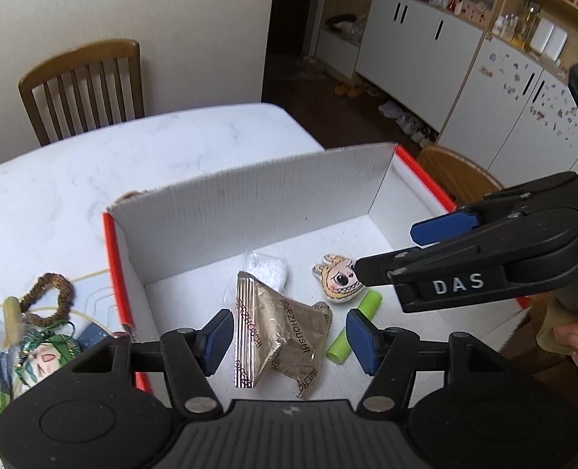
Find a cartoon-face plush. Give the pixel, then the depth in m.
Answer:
(340, 283), 0.266 m

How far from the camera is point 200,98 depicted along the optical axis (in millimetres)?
1119

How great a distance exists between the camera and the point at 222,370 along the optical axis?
0.756 ft

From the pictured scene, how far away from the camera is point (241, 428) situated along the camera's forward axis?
5.1 centimetres

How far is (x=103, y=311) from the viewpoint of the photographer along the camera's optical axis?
245mm

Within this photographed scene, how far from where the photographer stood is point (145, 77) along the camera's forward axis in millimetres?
926

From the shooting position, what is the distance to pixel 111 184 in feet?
1.137

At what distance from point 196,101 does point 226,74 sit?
6.38 inches

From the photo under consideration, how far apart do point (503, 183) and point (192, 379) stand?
6.140 feet

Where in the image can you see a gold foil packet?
(277, 334)

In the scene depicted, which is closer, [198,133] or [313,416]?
[313,416]

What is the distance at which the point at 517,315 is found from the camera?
193mm

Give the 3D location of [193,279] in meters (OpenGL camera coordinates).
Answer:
(-0.092, -0.043, -0.281)

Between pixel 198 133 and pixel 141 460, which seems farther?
pixel 198 133

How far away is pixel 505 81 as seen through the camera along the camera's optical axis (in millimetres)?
1172

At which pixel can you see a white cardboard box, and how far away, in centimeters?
(253, 200), 25.9 centimeters

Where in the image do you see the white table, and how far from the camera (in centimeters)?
(90, 163), 36.7 centimeters

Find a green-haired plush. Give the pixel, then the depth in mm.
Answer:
[47,353], 165 mm

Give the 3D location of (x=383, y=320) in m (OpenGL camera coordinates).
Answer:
(0.093, -0.084, -0.279)

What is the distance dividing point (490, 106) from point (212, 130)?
5.366 ft

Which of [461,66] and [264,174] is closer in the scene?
[264,174]

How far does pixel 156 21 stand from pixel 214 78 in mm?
353

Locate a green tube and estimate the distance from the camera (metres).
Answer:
[338, 349], 0.242 metres
